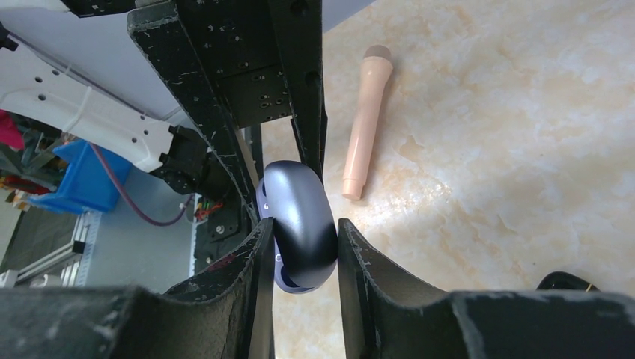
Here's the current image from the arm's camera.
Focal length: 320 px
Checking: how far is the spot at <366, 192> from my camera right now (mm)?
roughly 437 millimeters
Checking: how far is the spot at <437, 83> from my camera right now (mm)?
roughly 447 millimeters
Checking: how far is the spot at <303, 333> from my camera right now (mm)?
roughly 404 millimeters
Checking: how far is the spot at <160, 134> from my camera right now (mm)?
roughly 458 millimeters
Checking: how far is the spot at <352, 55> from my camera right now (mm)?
roughly 560 millimeters
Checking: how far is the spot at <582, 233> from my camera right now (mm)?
roughly 298 millimeters
